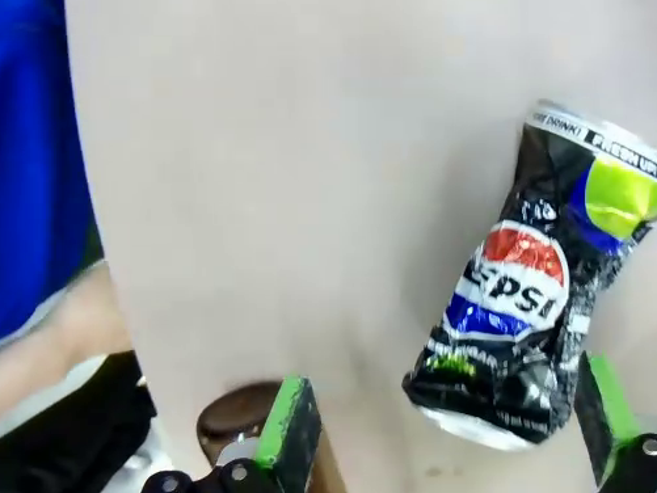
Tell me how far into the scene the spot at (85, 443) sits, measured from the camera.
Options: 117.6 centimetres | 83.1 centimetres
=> 83.1 centimetres
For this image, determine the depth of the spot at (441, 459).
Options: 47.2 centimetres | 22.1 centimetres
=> 22.1 centimetres
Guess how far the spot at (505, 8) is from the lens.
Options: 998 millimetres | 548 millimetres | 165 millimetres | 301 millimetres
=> 165 millimetres
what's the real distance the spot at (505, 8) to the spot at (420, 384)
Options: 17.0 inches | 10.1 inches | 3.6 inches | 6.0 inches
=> 6.0 inches
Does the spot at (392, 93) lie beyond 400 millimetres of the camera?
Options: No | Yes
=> No
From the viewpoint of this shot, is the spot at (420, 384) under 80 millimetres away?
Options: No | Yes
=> No
